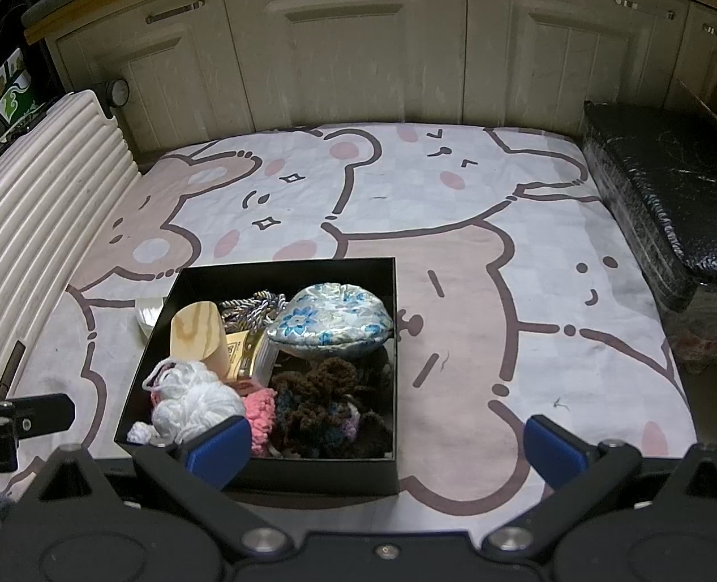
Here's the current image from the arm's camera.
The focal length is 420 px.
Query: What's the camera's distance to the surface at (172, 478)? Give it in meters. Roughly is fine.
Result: About 0.07 m
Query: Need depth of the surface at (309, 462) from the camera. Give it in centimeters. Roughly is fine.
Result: About 23 cm
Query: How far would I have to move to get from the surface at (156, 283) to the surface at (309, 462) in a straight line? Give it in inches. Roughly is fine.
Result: About 13 in
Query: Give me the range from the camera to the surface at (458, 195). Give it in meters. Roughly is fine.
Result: About 0.49 m
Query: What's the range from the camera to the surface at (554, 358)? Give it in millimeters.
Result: About 329 mm
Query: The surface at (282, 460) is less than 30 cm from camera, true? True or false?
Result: True
